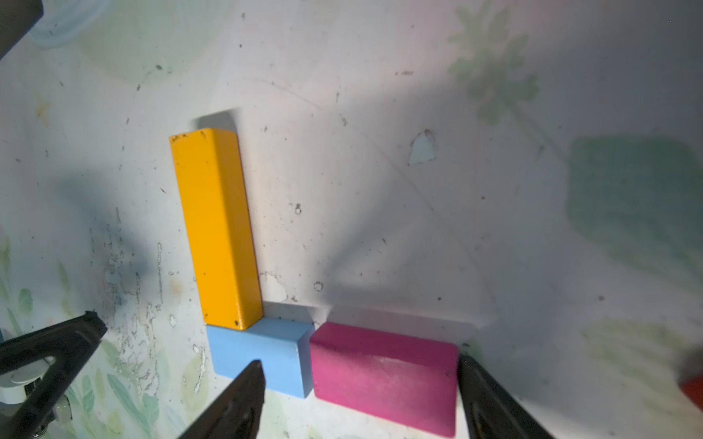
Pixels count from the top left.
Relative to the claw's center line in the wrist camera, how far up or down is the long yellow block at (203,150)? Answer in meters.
up 0.067
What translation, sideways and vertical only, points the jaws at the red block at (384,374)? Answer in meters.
right 0.012 and down 0.004
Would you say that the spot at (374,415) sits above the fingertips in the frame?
no
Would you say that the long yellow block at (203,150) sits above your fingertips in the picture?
yes
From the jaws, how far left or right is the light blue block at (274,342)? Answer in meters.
left 0.037
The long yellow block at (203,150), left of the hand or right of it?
left
